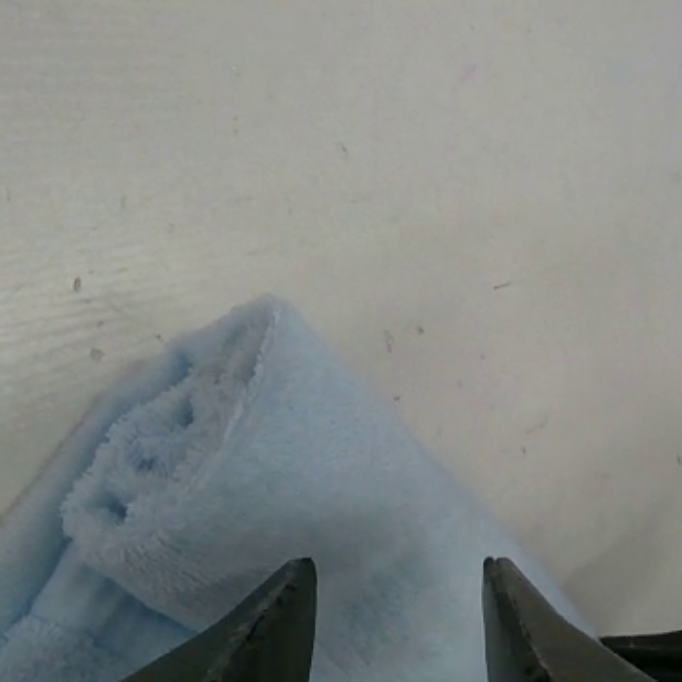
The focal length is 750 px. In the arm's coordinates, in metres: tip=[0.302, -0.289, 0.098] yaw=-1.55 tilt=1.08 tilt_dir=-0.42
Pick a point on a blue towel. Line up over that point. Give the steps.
Blue towel: at (176, 488)
Where the gripper would land: (275, 553)
Error right in the image ≈ -0.024 m
Error up in the image ≈ 0.016 m
Image right, in the arm's axes = (cos(yaw), sin(yaw)) = (cos(-1.55), sin(-1.55)) = (0.021, -1.000)
Image up, in the arm's axes = (-sin(yaw), cos(yaw)) = (1.000, 0.021)
Move = error right × image right + error up × image up = -0.024 × (0.021, -1.000) + 0.016 × (1.000, 0.021) = (0.015, 0.024) m
Goal = tip + move = (0.302, -0.289) + (0.015, 0.024) = (0.317, -0.265) m
Distance to move = √(0.015² + 0.024²) = 0.028 m
Lined up before moving (within 0.02 m)? 0.028 ≥ 0.02, so no
